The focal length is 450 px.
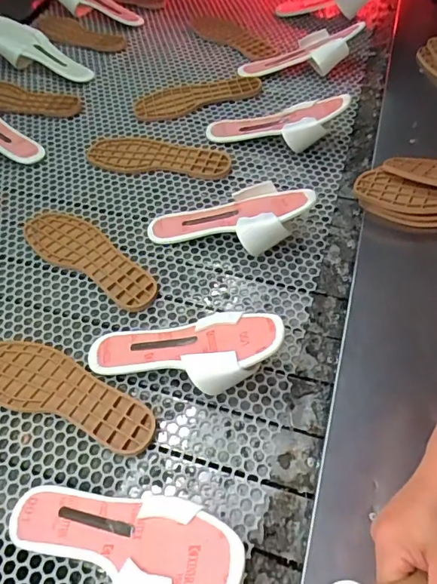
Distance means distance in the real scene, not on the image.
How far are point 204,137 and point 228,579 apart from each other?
2.297 feet

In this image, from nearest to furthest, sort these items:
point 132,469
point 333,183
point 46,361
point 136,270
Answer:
1. point 132,469
2. point 46,361
3. point 136,270
4. point 333,183

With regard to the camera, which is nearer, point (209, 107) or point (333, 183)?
point (333, 183)

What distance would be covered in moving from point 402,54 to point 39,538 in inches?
39.71

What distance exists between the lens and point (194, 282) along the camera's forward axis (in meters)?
0.658

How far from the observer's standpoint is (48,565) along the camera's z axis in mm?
463

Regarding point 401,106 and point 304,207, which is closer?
point 304,207

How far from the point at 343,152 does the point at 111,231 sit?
0.423 meters

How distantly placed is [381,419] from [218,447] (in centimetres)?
18.8

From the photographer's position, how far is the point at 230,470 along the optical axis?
0.507 m

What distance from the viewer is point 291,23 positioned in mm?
1041

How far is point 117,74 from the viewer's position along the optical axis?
97.3 cm

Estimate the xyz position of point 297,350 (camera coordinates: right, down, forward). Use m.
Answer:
(0.102, 0.075, 0.587)

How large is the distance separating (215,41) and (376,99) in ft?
1.335

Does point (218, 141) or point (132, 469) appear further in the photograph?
point (218, 141)

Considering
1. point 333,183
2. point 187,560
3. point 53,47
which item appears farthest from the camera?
point 53,47

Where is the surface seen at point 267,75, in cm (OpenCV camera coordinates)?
(10.2, -44.4, 93.5)

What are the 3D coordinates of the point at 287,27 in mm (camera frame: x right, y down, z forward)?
(156, -599, 1031)

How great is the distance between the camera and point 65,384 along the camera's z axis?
56.7 cm

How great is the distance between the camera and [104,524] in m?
0.456

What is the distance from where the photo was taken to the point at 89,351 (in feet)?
1.973

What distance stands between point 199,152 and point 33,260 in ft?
1.110

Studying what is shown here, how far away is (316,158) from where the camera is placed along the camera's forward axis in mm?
792
